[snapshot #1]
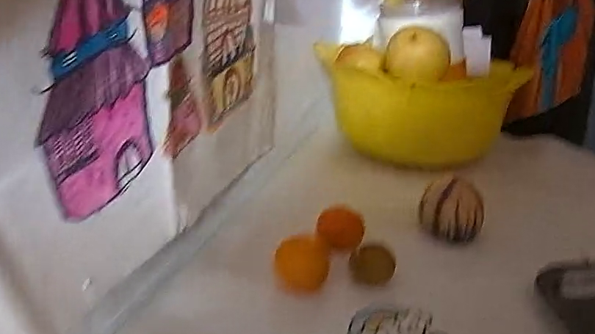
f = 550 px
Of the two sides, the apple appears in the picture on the right.
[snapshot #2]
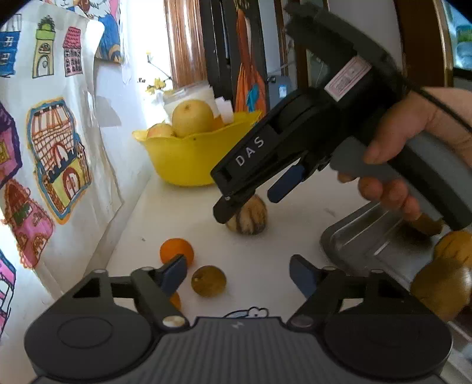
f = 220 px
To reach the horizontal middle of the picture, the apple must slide right.
